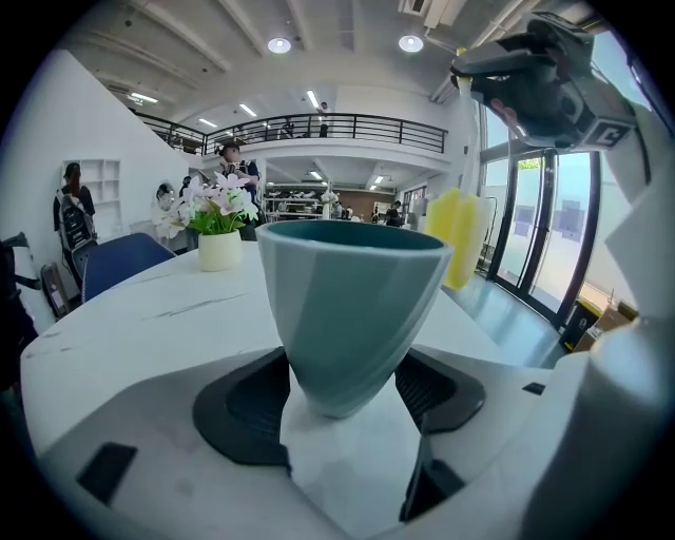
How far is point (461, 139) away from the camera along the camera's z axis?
265.3 centimetres

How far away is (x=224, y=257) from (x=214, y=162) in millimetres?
5888

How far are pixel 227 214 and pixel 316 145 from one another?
14.488 ft

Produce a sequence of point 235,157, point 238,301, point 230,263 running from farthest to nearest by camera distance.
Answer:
point 235,157 → point 230,263 → point 238,301

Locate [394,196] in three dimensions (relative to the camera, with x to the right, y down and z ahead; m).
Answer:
(1.992, -2.664, 5.398)

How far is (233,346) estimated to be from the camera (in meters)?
0.130

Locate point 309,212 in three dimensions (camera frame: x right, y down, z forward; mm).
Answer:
(-899, -1634, 4405)

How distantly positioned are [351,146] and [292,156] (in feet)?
5.162

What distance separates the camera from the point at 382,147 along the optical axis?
10.909 feet

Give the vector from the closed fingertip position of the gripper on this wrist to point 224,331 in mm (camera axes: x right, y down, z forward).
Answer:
(-135, 15, 35)

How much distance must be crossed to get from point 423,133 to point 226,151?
15.493ft

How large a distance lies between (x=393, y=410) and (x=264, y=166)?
16.854 ft

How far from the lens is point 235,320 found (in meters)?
0.166

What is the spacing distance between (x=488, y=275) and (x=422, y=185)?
383.0 centimetres

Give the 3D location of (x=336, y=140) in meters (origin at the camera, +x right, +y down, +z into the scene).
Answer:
(-0.094, -3.194, 3.333)

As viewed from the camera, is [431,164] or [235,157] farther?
[431,164]

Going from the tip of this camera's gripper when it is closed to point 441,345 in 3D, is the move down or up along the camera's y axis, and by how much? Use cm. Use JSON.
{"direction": "down", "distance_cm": 3.3}

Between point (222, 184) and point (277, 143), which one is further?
point (277, 143)

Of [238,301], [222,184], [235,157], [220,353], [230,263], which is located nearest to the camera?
[220,353]

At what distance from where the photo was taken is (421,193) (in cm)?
485.0

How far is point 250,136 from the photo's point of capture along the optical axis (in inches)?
141.64

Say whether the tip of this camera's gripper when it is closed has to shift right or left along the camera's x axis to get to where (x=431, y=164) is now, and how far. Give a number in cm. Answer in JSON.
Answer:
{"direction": "right", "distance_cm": 237.5}

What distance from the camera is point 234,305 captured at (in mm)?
191

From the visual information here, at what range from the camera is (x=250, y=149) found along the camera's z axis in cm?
346.6

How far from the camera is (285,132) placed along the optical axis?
365.4 centimetres

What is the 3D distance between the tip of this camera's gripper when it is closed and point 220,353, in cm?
12.4

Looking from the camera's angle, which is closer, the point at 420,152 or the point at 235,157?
the point at 235,157
